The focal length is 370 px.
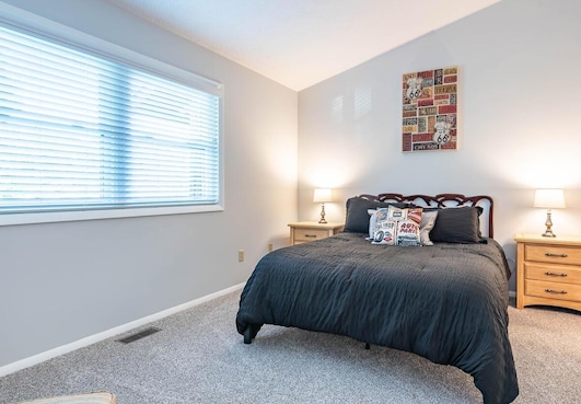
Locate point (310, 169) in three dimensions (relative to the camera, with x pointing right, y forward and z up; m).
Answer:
(0.26, 4.86, 0.43)

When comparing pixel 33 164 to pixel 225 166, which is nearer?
pixel 33 164

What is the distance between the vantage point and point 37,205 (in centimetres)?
228

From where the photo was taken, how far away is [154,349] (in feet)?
8.03

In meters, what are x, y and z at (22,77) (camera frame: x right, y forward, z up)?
(-1.62, 2.18, 0.75)

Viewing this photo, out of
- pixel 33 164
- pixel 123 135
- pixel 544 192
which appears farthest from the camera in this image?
pixel 544 192

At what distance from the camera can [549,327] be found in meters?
2.92

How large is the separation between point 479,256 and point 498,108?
75.6 inches

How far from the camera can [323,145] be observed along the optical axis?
474 centimetres

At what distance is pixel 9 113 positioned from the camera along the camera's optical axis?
212 cm

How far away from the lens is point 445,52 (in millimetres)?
3959

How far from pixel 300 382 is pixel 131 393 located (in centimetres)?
90

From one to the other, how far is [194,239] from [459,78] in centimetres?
317

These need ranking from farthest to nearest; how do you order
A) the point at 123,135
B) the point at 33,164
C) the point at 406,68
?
the point at 406,68 > the point at 123,135 > the point at 33,164

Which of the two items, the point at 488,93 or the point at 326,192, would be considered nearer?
the point at 488,93

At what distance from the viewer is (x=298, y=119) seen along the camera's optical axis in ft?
16.1

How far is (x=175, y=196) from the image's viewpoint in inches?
129

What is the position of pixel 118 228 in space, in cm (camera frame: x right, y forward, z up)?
(-129, 273, -20)

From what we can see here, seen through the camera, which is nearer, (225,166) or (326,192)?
(225,166)

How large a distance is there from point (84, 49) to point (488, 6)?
12.3ft

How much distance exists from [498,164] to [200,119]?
301 centimetres

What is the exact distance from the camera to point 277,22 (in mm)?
3238

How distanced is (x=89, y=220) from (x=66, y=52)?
113cm
